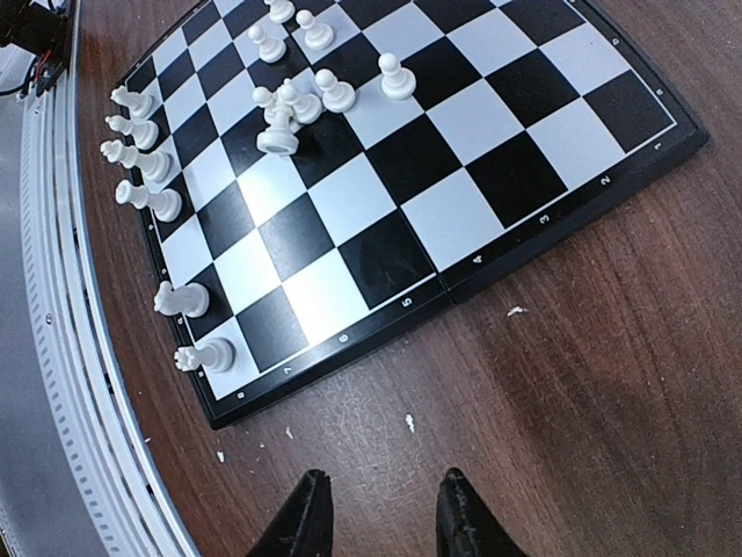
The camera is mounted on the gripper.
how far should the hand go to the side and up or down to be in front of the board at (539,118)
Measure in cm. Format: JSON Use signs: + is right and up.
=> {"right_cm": 6.7, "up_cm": 8.8}
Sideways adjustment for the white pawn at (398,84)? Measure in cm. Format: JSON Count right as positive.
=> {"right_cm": 0.7}
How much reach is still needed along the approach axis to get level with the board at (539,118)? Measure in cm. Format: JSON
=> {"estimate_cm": 10.0}
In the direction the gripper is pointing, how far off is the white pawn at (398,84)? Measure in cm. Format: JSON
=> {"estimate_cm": 12.0}
